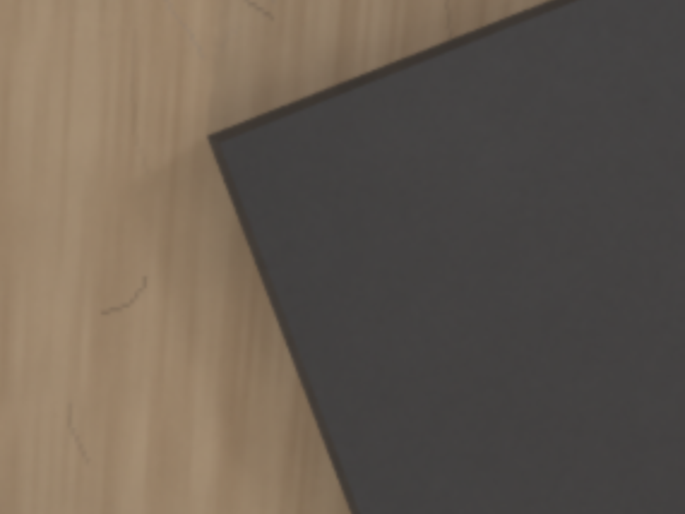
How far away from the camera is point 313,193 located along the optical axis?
5.12 inches

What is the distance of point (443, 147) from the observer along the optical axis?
134 mm

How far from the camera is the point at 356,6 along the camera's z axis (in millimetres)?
136

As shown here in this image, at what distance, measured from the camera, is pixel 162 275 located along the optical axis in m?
0.135

